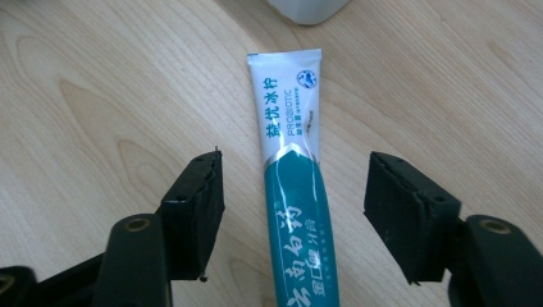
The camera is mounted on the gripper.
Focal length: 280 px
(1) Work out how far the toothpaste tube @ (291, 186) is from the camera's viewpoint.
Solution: 6.0 inches.
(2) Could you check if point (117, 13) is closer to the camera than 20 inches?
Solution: Yes.
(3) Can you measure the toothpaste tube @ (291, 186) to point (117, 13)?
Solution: 6.4 inches.
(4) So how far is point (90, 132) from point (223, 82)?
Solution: 3.4 inches.
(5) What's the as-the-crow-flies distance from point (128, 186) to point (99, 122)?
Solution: 1.8 inches.
